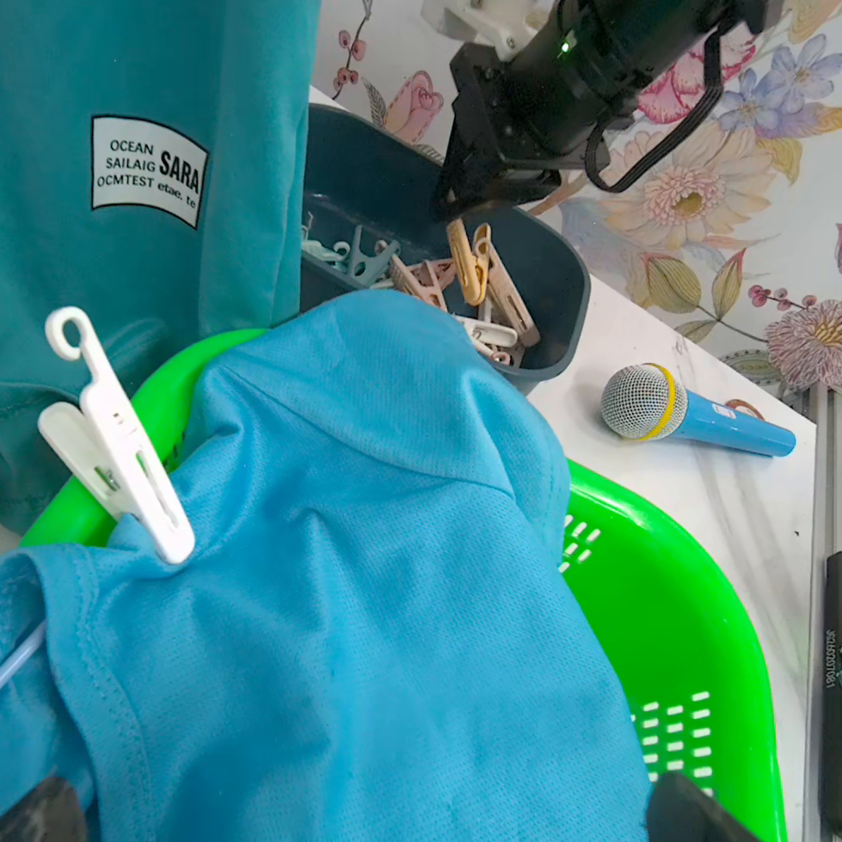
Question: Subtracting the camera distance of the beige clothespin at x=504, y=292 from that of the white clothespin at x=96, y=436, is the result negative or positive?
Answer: negative

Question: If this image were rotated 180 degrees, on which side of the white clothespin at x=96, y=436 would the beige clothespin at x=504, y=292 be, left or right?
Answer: left

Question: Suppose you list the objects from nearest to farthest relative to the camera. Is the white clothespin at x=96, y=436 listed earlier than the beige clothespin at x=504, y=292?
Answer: yes

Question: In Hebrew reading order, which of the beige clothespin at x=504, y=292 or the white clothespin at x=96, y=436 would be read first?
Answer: the beige clothespin

